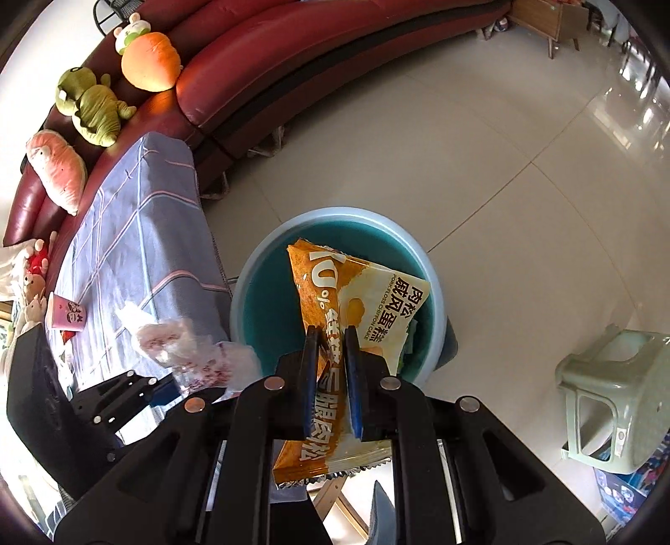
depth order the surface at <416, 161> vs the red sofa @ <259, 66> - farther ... surface at <416, 161>
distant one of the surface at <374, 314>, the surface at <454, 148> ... surface at <454, 148>
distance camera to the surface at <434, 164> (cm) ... 70.4
